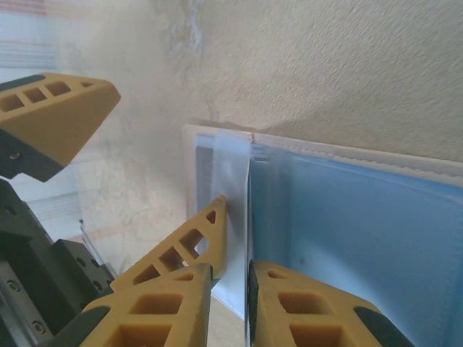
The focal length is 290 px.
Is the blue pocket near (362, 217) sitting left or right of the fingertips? Right.
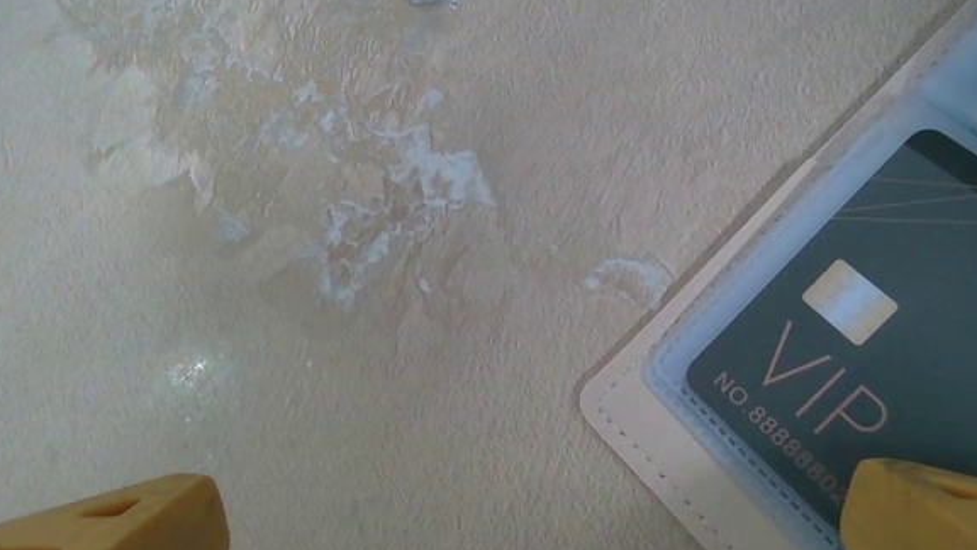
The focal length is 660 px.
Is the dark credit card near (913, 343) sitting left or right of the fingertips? Right.
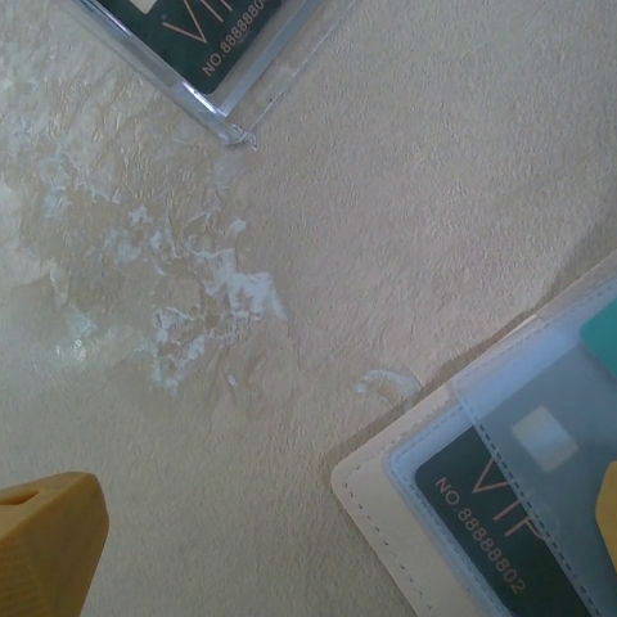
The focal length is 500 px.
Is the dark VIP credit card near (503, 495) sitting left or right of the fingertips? Right.
